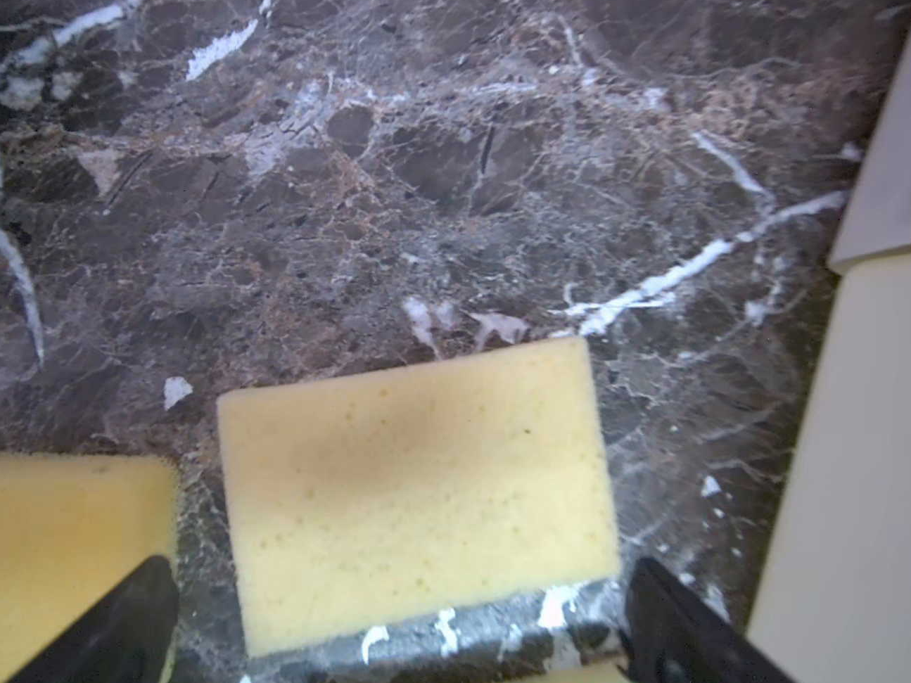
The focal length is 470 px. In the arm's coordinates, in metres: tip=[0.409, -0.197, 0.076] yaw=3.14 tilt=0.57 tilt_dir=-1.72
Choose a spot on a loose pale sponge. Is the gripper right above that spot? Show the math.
Loose pale sponge: pixel (418, 478)
Where the gripper would land: (384, 512)
Error right in the picture ≈ 0.010 m
Error up in the picture ≈ 0.009 m
Picture right, in the arm's axes = (cos(yaw), sin(yaw)) = (cos(3.14), sin(3.14)) = (-1.000, 0.002)
Picture up, in the arm's axes = (-sin(yaw), cos(yaw)) = (-0.002, -1.000)
Move = error right × picture right + error up × picture up = 0.010 × (-1.000, 0.002) + 0.009 × (-0.002, -1.000) = (-0.010, -0.009) m
Goal = tip + move = (0.409, -0.197) + (-0.010, -0.009) = (0.399, -0.206) m
Distance to move = √((-0.010)² + (-0.009)²) = 0.013 m
Lined up (within 0.02 m)? 0.013 < 0.02, so yes
